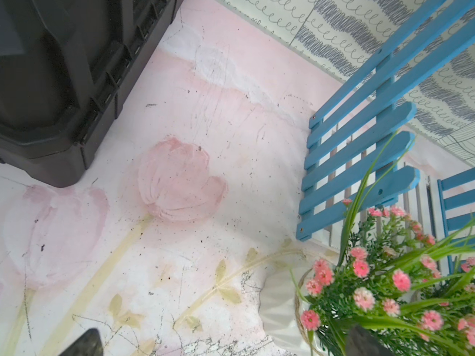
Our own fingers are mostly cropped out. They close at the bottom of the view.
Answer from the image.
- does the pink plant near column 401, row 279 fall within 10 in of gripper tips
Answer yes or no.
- Yes.
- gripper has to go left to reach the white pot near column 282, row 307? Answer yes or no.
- No.
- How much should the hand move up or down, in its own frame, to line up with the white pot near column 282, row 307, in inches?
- 4.5 in down.
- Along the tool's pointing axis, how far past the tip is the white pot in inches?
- Approx. 4.5 in.
